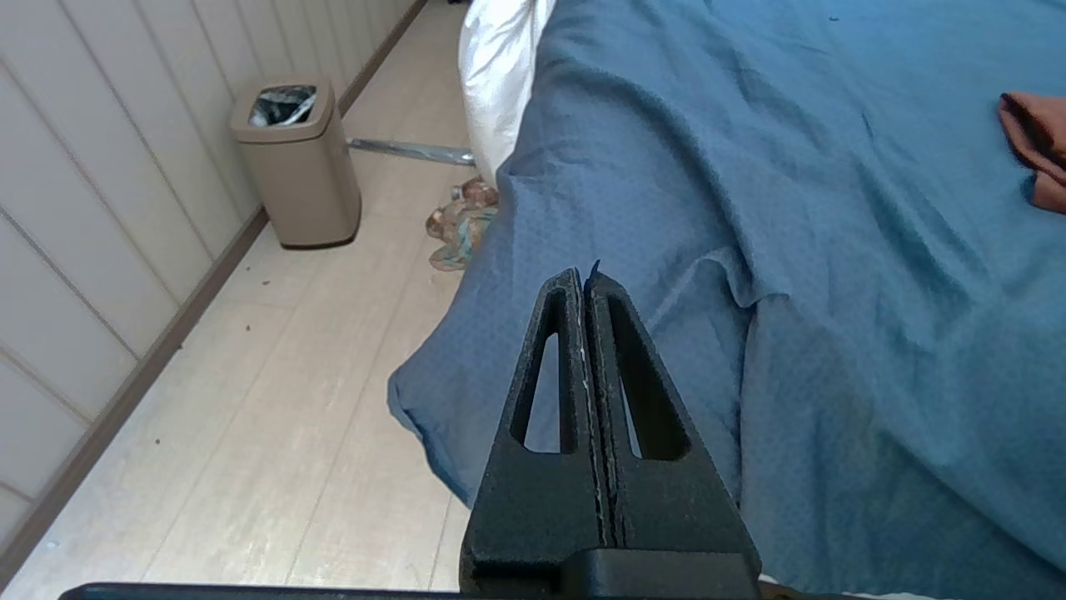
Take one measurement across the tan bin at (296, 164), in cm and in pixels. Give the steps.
True span ≈ 33.9 cm
Opposite edges: (272, 78), (320, 248)
Apparent span = √((320 - 272)² + (248 - 78)²) = 177 px
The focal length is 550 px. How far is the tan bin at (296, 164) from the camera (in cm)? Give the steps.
Depth = focal length · true span / apparent span = 550 · 33.9 / 177 = 105.3 cm
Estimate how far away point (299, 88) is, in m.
1.060
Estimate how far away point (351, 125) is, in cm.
144.9
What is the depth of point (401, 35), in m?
1.763
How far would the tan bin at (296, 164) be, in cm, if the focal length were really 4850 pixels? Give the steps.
Depth = focal length · true span / apparent span = 4850 · 33.9 / 177 = 928.9 cm
